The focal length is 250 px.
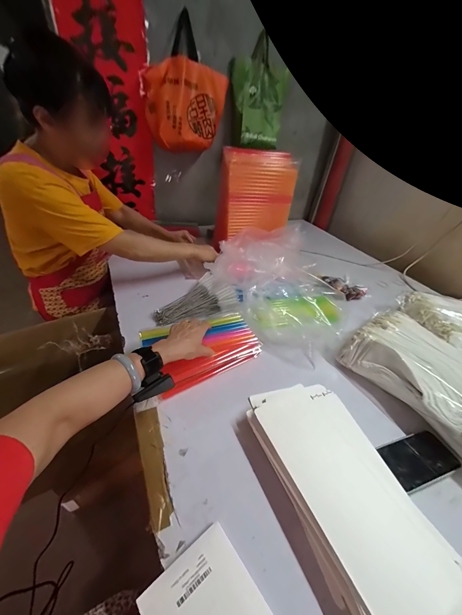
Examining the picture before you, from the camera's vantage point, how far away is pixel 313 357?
65.6 cm

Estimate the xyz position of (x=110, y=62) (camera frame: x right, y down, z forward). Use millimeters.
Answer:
(-448, -912, 937)

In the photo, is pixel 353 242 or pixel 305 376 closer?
pixel 305 376

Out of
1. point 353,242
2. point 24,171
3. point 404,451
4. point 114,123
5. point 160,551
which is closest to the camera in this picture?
point 160,551

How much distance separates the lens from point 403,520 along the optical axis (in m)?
0.357

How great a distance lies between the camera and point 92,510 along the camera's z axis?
0.884 metres

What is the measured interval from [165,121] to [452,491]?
136.0cm

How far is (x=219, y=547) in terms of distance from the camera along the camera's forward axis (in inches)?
13.15

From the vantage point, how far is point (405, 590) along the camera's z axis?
0.978ft

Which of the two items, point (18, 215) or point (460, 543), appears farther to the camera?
point (18, 215)

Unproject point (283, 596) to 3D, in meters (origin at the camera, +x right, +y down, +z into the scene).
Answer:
(0.068, 0.377, 0.317)

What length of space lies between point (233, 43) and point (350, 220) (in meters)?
1.021

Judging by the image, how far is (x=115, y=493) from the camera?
91.5 cm

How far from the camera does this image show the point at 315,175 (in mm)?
1516

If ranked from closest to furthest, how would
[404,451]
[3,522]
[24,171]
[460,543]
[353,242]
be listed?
[3,522] < [460,543] < [404,451] < [24,171] < [353,242]

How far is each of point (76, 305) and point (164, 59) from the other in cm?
97.7

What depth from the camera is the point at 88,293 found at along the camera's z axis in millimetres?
864

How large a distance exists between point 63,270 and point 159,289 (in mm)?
302

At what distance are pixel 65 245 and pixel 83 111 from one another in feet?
1.150

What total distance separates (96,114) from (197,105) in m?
0.522

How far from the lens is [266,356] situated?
2.094 feet

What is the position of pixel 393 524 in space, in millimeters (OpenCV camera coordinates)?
(233, 313, 353)

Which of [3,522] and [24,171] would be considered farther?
[24,171]
